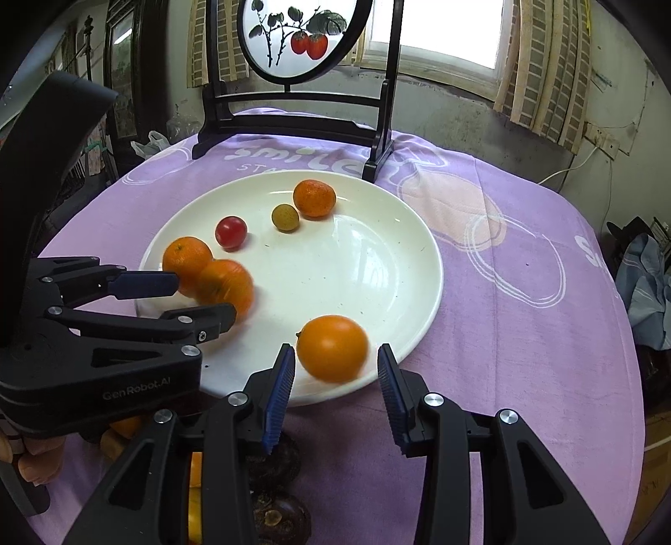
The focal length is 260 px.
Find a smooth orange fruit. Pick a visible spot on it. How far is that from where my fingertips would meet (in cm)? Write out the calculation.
Where the fingertips would meet: pixel (339, 357), depth ≈ 12.9 cm
Smooth orange fruit: pixel (331, 347), depth ≈ 12.3 cm
Ahead = object depth - fingertip depth = 12.3 - 12.9 = -0.6 cm
Right of the fingertips ≈ -0.4 cm
Down from the fingertips ≈ -0.7 cm
Straight-line distance = sqrt(ahead^2 + right^2 + down^2) = sqrt((-0.6)^2 + (-0.4)^2 + (-0.7)^2) = 1.0 cm
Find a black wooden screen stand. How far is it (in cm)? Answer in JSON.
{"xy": [222, 123], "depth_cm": 41.0}
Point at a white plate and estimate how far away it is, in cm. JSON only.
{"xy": [369, 263], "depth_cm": 22.3}
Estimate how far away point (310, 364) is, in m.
0.125
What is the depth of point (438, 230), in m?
0.268
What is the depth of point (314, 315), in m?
0.189
